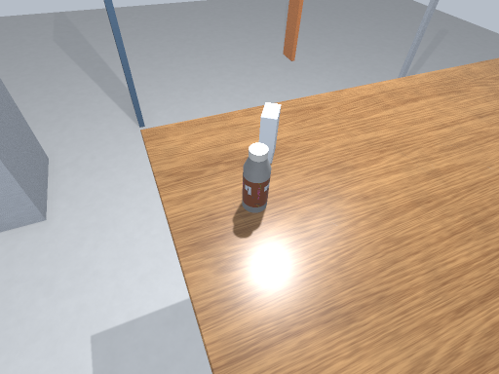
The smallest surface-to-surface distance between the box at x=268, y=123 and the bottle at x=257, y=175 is 9.0 cm.
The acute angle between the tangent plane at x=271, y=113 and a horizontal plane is 2°.
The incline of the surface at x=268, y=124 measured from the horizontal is 90°.
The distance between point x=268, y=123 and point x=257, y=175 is 13.4 cm.
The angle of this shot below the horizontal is 47°.
